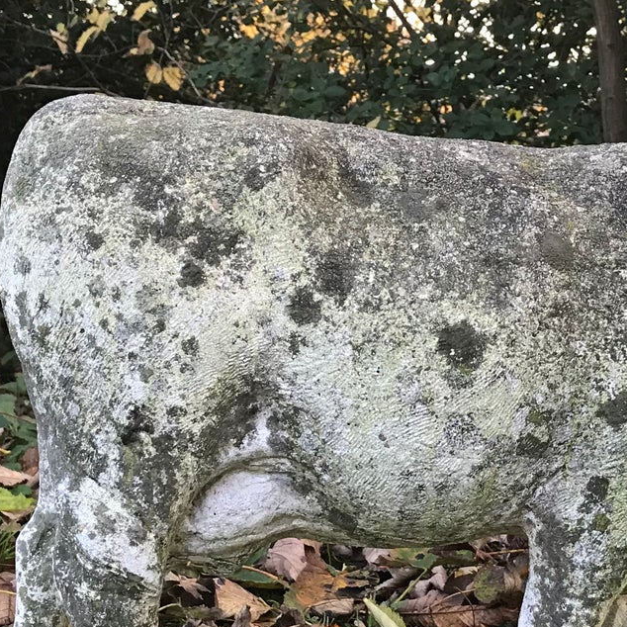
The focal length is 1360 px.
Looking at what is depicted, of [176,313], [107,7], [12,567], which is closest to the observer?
[176,313]

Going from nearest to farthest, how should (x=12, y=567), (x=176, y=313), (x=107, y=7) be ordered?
1. (x=176, y=313)
2. (x=12, y=567)
3. (x=107, y=7)

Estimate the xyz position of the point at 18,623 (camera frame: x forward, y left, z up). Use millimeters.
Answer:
(2781, 597, -629)

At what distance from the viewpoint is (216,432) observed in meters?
2.42

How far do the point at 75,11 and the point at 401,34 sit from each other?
1.60 metres

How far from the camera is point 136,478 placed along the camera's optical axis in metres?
2.41

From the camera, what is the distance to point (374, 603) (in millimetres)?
3912

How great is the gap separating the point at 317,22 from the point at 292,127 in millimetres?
4073

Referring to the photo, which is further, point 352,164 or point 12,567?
point 12,567

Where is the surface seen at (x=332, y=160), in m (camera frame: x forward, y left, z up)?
(2.54, -0.04, 0.28)

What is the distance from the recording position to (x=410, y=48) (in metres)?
6.13

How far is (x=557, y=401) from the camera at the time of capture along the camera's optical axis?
241cm

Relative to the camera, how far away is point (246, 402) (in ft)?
7.98

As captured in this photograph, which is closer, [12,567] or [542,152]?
[542,152]

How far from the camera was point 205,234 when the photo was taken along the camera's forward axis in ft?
7.90

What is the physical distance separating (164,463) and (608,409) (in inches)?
31.3

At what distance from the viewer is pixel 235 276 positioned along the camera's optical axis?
240cm

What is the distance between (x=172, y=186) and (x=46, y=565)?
815mm

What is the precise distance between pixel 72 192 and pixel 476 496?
2.92ft

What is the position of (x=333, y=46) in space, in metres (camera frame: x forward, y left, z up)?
(6.46, -0.10, 1.22)

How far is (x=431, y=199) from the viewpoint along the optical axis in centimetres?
250

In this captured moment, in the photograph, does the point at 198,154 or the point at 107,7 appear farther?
the point at 107,7

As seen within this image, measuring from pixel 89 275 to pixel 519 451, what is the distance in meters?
0.81
